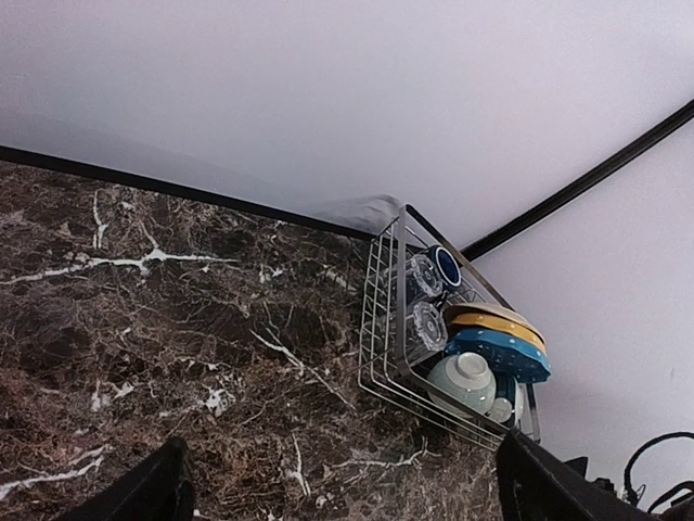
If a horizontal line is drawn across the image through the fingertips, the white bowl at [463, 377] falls above it.
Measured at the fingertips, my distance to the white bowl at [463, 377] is 44.8 cm.
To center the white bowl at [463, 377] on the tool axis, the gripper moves 17.3 cm right and 26.1 cm down.
